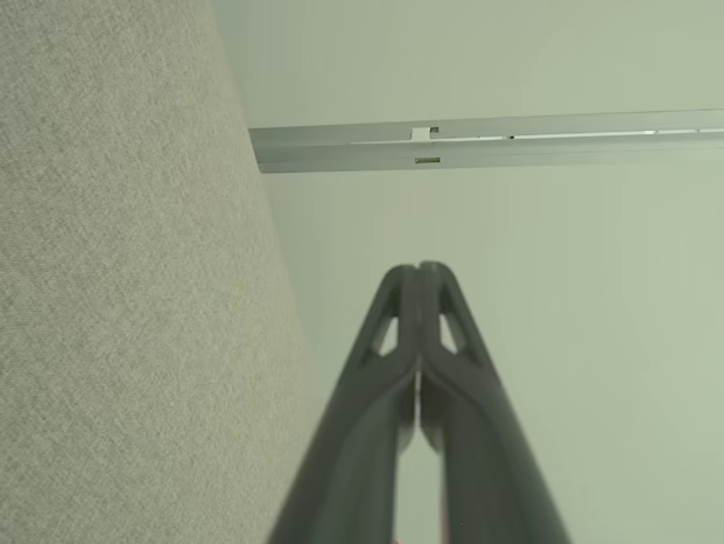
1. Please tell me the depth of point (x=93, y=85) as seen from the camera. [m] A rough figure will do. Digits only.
0.23
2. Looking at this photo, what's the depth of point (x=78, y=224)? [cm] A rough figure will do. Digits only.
22
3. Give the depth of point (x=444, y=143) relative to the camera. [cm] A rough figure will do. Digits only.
73
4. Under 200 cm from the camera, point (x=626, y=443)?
yep
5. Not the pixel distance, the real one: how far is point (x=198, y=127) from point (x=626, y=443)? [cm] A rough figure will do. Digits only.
96
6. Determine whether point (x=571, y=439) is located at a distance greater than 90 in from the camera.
nope
